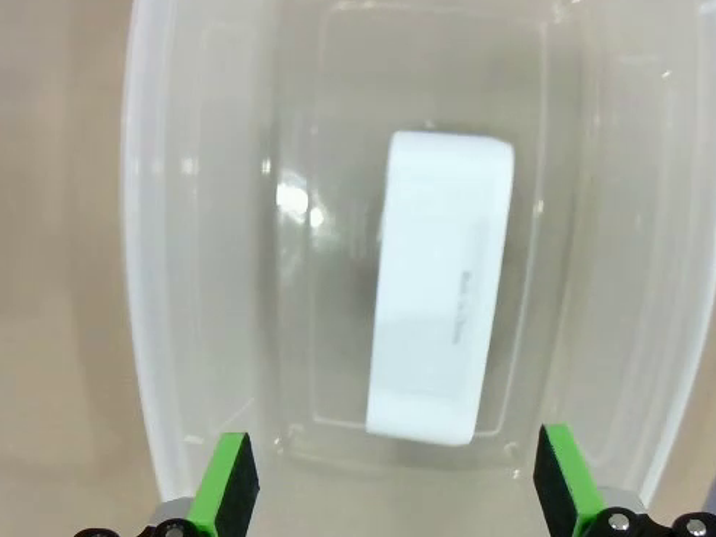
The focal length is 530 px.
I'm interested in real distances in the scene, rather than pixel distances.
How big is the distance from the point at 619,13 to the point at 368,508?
32.6 centimetres

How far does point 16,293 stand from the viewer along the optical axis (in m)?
0.313

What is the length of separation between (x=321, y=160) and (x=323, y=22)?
0.240 ft

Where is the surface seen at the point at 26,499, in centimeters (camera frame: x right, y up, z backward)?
(-29.0, -19.5, -36.4)

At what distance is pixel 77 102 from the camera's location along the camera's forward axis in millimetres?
276

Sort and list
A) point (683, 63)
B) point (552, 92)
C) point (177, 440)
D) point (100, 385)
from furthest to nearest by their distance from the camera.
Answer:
point (100, 385) > point (552, 92) > point (177, 440) > point (683, 63)

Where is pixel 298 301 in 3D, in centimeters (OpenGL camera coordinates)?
(-3.4, -1.8, -29.8)

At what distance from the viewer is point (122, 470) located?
0.337 m

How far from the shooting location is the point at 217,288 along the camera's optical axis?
24.7cm

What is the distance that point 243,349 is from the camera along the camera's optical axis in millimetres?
295

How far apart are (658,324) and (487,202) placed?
0.092 meters

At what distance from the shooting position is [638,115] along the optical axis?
8.59 inches

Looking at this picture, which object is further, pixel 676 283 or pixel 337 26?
pixel 337 26

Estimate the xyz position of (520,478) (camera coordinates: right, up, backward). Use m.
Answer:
(0.100, -0.130, -0.301)

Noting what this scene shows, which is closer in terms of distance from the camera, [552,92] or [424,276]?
[424,276]

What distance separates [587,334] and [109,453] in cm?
32.6

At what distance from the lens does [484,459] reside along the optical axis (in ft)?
0.986

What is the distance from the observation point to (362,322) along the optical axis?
293 millimetres

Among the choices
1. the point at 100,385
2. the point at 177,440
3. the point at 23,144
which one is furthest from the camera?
the point at 100,385

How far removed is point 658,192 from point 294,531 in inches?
12.02

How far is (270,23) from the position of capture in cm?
25.5

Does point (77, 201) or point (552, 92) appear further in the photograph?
point (77, 201)

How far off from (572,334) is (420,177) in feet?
0.466
